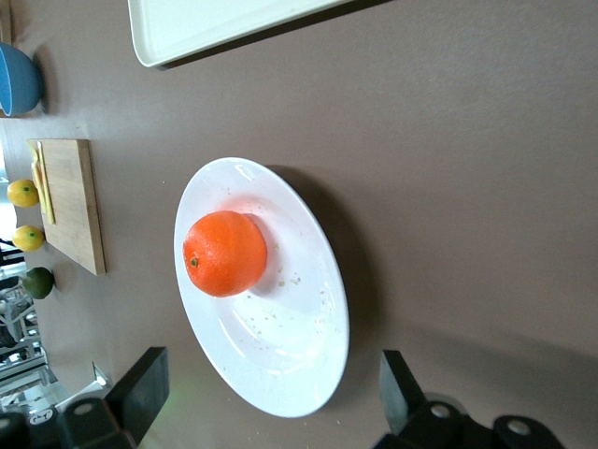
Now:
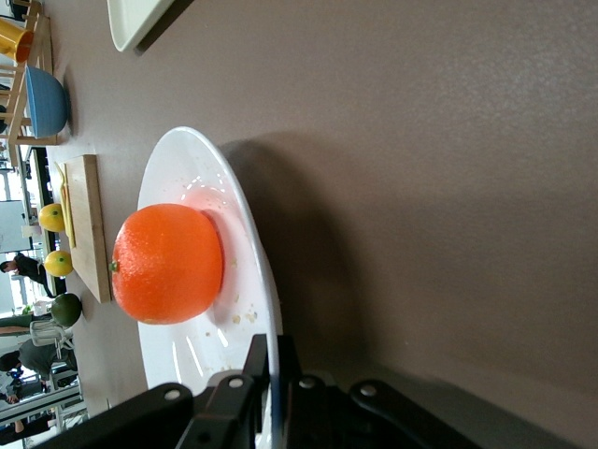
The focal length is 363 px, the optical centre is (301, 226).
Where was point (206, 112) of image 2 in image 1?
[240, 134]
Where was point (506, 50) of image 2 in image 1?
[448, 149]
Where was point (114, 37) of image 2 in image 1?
[137, 52]
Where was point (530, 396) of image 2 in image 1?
[451, 312]
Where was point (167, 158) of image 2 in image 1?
[218, 171]
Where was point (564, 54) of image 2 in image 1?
[472, 159]
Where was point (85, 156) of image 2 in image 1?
[78, 141]
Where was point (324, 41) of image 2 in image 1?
[345, 114]
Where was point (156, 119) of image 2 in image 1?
[180, 126]
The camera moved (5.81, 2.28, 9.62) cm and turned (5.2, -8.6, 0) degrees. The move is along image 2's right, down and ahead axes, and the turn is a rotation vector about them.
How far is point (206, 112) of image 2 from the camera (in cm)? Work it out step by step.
In image 1: (240, 134)
Lens distortion: small
Without the rotation = (240, 134) rotated by (-5.2, 8.6, 0) degrees = (296, 169)
Parallax in x = 296 - 206 = 90 px
Pixels from centre = 296 - 301 = -5 px
Depth = (focal length · move right - pixels from centre · move ahead) / parallax = (363 · 5.81 - (-5) · 9.62) / 90 = (2109.03 - (-48.1)) / 90 = 2157.13 / 90 = 24.0 cm
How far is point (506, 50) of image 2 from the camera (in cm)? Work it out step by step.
In image 1: (448, 149)
Lens distortion: small
Without the rotation = (448, 149) rotated by (-5.2, 8.6, 0) degrees = (513, 178)
Parallax in y = 178 - 50 = 128 px
Pixels from centre = 178 - 226 = -48 px
Depth = (focal length · move down - pixels from centre · move ahead) / parallax = (363 · 2.28 - (-48) · 9.62) / 128 = (827.64 - (-461.76)) / 128 = 1289.4 / 128 = 10.1 cm
